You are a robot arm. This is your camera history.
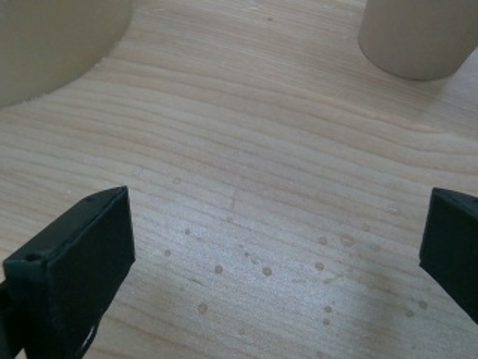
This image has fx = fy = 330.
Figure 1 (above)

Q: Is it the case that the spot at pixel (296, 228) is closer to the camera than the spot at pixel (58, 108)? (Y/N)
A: Y
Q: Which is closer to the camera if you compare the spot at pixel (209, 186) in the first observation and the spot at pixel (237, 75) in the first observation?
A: the spot at pixel (209, 186) in the first observation
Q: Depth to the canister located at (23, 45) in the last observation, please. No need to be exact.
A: 136 mm
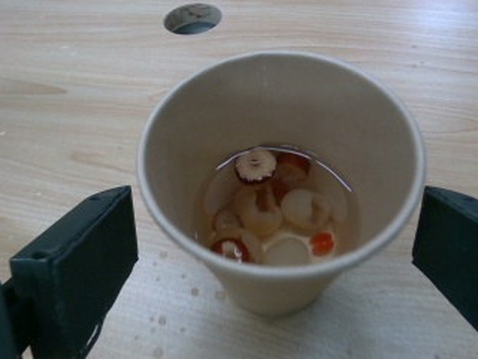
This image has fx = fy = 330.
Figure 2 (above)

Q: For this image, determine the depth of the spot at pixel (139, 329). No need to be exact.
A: 138 mm
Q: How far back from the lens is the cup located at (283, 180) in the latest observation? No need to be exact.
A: 126 mm
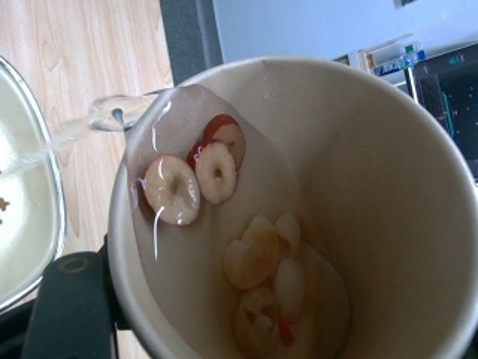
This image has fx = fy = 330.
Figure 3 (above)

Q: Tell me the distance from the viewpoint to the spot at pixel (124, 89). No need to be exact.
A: 413 mm
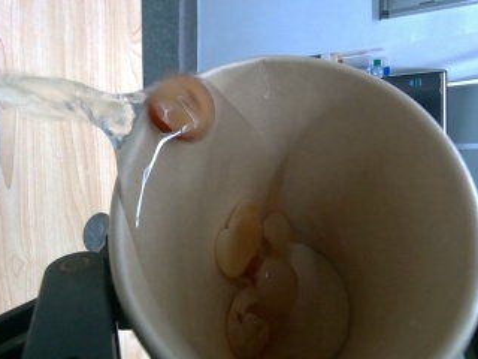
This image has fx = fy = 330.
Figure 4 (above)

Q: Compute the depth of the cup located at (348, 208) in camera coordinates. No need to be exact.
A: 110 mm
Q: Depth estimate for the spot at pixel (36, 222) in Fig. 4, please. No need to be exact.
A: 327 mm
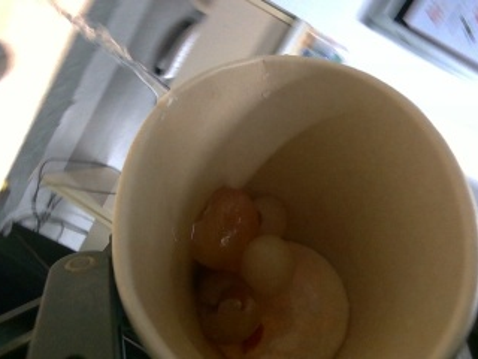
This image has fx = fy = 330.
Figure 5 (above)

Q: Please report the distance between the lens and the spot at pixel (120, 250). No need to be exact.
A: 66 mm
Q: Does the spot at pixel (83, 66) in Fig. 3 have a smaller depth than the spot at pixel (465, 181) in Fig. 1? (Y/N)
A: N
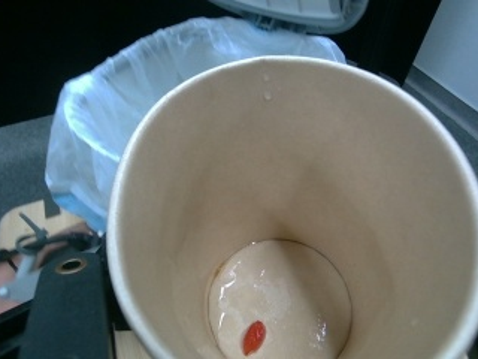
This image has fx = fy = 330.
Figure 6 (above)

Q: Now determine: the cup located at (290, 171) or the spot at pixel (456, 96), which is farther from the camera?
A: the spot at pixel (456, 96)
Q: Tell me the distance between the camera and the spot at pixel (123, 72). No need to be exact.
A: 293 mm
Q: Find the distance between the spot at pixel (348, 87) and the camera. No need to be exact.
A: 87 mm
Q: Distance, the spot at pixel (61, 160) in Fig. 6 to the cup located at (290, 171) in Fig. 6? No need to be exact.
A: 221 mm
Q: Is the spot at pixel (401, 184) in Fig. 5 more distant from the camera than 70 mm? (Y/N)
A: Y
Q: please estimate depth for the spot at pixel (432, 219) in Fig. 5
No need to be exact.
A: 75 mm
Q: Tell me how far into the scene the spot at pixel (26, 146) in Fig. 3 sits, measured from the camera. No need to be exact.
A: 194 mm
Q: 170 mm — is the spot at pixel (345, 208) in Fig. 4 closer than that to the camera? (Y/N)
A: Y
